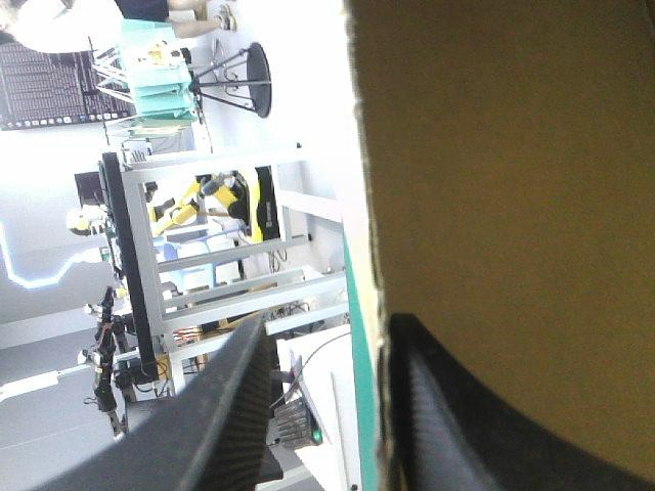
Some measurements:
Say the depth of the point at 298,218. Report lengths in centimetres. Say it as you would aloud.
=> two hundred sixteen centimetres
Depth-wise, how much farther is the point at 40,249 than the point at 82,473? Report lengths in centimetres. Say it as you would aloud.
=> four hundred forty-seven centimetres
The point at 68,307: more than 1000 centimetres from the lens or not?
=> no
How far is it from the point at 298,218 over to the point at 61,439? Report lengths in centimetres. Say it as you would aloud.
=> two hundred eighty centimetres
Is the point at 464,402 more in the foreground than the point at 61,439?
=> yes
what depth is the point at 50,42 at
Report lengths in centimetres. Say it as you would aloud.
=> three hundred seventy-seven centimetres
